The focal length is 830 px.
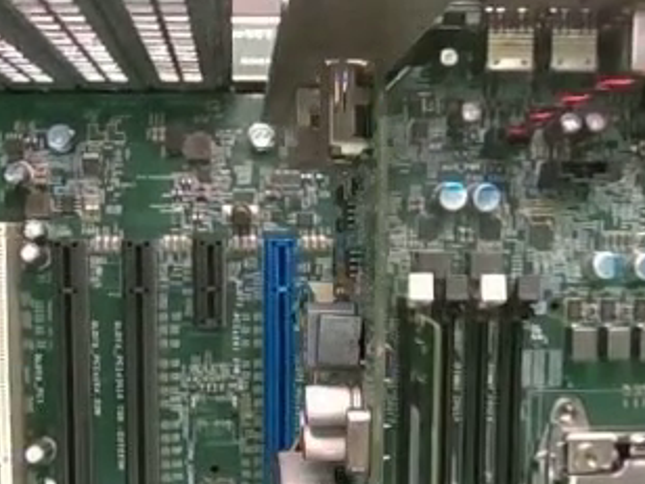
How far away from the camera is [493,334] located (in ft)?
0.813

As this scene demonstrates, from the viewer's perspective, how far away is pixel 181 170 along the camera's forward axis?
0.242 meters

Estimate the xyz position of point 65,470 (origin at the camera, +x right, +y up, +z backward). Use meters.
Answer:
(-0.076, -0.068, -0.236)

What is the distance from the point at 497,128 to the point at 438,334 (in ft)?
0.198

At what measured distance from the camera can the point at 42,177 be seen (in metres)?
0.237

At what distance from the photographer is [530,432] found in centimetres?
25.2

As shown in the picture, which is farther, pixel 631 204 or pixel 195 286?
pixel 631 204

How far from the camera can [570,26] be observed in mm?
238

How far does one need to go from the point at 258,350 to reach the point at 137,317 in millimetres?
37

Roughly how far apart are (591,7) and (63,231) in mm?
160

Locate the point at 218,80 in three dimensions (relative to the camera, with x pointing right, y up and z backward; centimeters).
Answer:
(-2.9, 4.4, -23.0)

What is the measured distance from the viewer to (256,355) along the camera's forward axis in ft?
0.799

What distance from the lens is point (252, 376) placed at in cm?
24.4

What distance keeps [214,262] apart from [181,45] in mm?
67

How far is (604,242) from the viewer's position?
0.835 ft

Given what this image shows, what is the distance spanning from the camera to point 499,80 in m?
0.248

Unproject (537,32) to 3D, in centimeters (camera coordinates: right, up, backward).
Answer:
(5.9, 5.8, -23.8)

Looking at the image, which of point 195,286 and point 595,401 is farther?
point 595,401

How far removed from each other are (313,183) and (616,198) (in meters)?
0.091

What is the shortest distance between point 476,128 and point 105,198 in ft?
0.364
